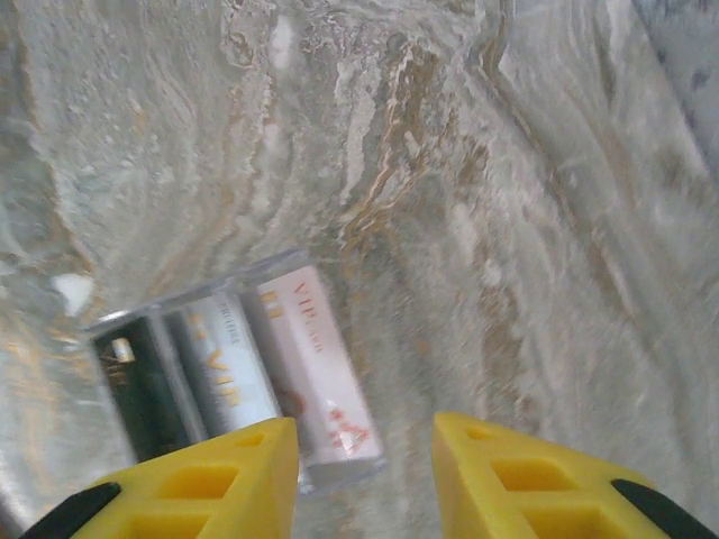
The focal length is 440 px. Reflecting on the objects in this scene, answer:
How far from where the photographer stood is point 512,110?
286 mm

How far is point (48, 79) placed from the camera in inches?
9.03

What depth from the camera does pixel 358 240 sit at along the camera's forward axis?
25.8 cm

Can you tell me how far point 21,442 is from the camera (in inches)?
8.42

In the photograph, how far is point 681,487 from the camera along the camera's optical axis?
0.953ft

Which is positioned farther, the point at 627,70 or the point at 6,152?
the point at 627,70

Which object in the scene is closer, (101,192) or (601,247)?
(101,192)

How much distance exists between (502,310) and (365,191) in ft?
0.369

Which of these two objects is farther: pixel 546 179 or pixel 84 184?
pixel 546 179

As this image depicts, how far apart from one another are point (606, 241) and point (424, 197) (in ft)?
0.431

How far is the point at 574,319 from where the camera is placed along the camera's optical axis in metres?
0.283

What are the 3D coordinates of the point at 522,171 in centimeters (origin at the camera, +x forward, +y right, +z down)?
(28.4, 10.5, -6.4)

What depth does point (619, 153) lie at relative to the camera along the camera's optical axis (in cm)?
30.1

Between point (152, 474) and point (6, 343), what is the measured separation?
0.207 metres

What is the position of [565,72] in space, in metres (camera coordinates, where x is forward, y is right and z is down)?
(0.297, 0.140, -0.135)

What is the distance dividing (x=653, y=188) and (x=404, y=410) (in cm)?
23.3

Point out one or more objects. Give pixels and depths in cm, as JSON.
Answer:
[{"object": "credit cards", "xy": [242, 377], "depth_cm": 19.0}]

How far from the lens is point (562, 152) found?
0.292 m
